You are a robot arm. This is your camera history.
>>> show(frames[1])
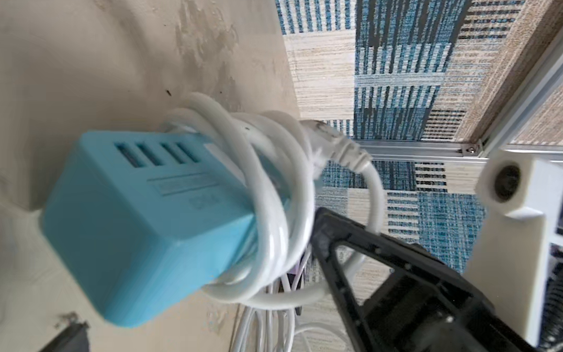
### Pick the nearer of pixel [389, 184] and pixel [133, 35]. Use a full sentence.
Of pixel [389, 184] and pixel [133, 35], the one in front from the camera's view is pixel [133, 35].

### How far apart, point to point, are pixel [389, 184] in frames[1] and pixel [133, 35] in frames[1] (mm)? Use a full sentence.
Pixel [133, 35] in frames[1] lies at a distance from pixel [389, 184] in frames[1] of about 707 mm.

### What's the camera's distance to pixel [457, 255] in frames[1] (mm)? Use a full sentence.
Seen from the camera, pixel [457, 255] in frames[1] lies at a depth of 723 mm.

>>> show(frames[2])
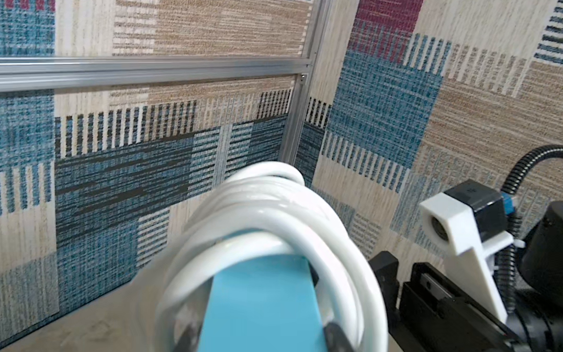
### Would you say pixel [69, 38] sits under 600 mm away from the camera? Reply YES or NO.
YES.

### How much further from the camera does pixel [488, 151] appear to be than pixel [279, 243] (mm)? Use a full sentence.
Seen from the camera, pixel [488, 151] lies further off than pixel [279, 243] by about 542 mm.

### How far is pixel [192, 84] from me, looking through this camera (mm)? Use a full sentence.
The range from the camera to pixel [192, 84] is 598 mm.

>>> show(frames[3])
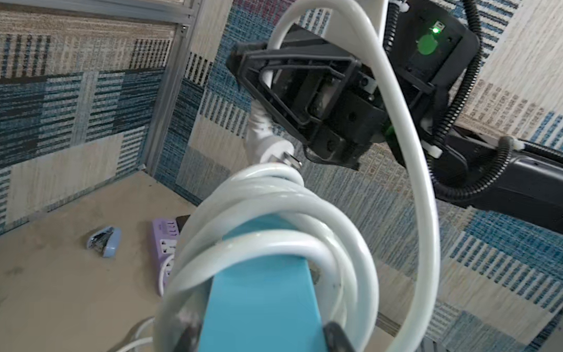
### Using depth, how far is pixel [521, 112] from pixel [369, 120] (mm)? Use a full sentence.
Measured in 3D, the distance from pixel [521, 112] to pixel [369, 120] is 533 mm.

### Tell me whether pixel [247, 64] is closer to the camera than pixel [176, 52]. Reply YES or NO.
YES.

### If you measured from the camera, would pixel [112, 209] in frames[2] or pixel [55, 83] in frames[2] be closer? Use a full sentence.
Comparing pixel [112, 209] in frames[2] and pixel [55, 83] in frames[2], the smaller distance from the camera belongs to pixel [55, 83] in frames[2].

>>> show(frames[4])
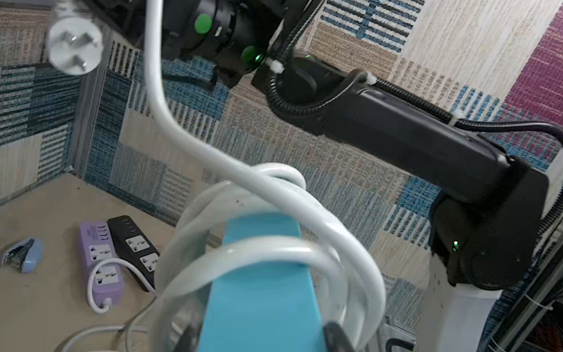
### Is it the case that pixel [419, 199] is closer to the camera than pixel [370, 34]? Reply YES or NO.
NO.

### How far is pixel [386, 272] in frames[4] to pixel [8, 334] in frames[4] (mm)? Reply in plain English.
Straight-line distance, pixel [386, 272] in frames[4] to pixel [8, 334] in frames[4]: 679 mm.

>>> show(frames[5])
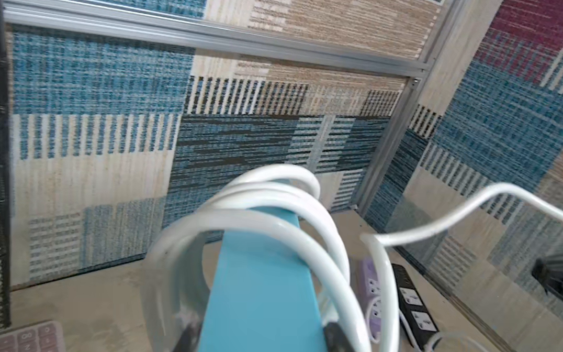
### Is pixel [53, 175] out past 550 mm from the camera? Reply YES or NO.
NO.

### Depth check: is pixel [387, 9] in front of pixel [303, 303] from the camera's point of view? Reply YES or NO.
NO.

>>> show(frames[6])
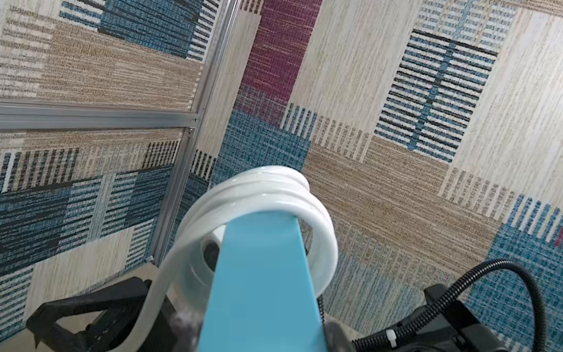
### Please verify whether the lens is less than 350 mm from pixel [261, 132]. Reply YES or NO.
NO.

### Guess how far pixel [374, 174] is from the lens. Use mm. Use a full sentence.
The camera is separated from pixel [374, 174] by 773 mm.

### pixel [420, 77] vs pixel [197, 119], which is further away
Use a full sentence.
Of the two, pixel [420, 77] and pixel [197, 119], the farther is pixel [197, 119].

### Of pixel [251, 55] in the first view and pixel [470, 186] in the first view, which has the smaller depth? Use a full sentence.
Of pixel [251, 55] in the first view and pixel [470, 186] in the first view, the one in front from the camera's view is pixel [251, 55] in the first view.

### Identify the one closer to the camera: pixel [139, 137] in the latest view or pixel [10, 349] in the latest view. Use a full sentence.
Between pixel [139, 137] in the latest view and pixel [10, 349] in the latest view, the one that comes first in depth is pixel [10, 349] in the latest view.

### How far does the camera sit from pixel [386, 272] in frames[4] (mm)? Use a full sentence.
The depth of pixel [386, 272] in frames[4] is 806 mm.

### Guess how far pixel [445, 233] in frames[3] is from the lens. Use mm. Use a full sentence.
Pixel [445, 233] in frames[3] is at a depth of 733 mm.

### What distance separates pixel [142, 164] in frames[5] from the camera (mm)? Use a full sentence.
Pixel [142, 164] in frames[5] sits 514 mm from the camera.

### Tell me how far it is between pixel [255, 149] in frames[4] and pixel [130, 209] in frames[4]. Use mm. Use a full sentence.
As the crow flies, pixel [255, 149] in frames[4] to pixel [130, 209] in frames[4] is 305 mm.

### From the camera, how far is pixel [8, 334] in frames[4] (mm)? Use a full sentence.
The camera depth at pixel [8, 334] in frames[4] is 469 mm.

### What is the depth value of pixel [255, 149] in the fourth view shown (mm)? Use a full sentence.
The camera is separated from pixel [255, 149] in the fourth view shown by 747 mm.

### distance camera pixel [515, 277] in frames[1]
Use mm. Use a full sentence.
From the lens, pixel [515, 277] in frames[1] is about 178 mm away.

